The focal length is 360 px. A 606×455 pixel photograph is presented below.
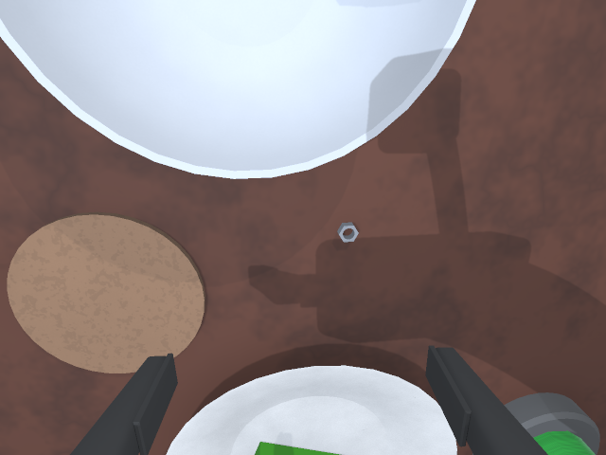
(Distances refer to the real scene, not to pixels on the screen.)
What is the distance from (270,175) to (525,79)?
0.14m

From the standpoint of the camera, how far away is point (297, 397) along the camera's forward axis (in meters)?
0.24

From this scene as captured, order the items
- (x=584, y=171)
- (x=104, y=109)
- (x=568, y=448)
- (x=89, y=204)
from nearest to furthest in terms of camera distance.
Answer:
1. (x=104, y=109)
2. (x=89, y=204)
3. (x=584, y=171)
4. (x=568, y=448)

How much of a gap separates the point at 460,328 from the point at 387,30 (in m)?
0.19

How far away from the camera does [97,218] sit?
180 millimetres

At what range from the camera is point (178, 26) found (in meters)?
0.15

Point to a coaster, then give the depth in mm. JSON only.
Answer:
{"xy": [105, 292], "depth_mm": 196}

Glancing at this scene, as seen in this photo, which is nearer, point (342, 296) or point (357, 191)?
point (357, 191)

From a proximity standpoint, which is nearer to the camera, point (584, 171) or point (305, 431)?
point (584, 171)

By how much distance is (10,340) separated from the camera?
8.08 inches

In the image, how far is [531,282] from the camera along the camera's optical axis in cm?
22.9

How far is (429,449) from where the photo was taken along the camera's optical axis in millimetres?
254

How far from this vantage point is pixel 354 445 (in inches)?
10.31

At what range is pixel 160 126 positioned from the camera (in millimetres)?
138

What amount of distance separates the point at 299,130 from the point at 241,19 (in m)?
0.06

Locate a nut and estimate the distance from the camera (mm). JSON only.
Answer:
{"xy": [344, 228], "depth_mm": 196}

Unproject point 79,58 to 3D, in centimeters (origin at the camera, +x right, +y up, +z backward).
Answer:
(-8.0, 6.0, -12.8)

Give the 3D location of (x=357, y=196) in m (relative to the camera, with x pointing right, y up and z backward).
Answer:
(0.030, 0.017, -0.195)

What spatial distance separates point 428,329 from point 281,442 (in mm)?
130
